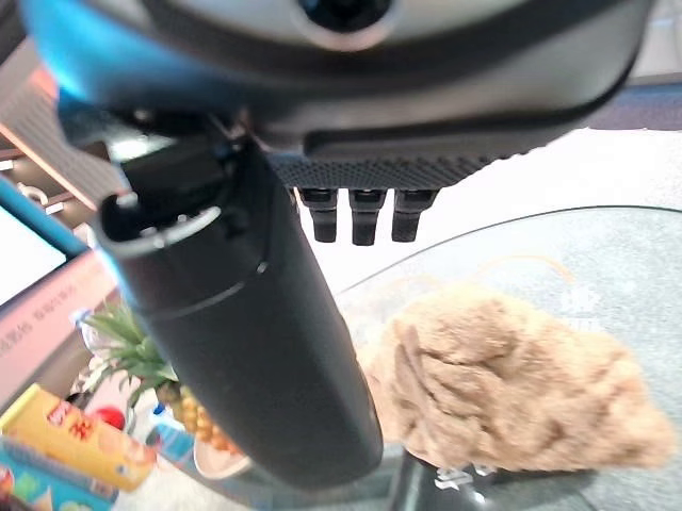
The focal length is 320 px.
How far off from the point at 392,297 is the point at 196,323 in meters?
0.381

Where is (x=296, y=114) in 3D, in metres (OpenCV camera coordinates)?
(-0.007, -0.024, 0.050)

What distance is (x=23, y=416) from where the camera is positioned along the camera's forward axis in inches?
15.58

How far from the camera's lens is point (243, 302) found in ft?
0.182

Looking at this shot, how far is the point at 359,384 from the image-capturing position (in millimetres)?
81

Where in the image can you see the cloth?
(513, 389)

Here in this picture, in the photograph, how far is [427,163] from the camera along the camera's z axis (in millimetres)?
72

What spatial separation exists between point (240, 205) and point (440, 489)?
9.01 inches

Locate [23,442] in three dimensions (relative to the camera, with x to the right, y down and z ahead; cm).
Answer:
(-38.8, 21.6, 39.1)

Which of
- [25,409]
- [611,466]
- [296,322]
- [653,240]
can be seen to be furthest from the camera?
[25,409]

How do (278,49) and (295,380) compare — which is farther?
(295,380)

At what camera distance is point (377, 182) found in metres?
0.086

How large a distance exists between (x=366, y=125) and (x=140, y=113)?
0.035 meters

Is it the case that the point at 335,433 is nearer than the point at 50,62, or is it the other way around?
the point at 50,62

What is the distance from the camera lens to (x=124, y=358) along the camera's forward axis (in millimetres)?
306

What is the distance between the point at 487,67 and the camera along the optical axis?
4.3 centimetres

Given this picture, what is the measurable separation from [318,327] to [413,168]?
1.68 inches

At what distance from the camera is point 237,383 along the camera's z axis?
64 millimetres
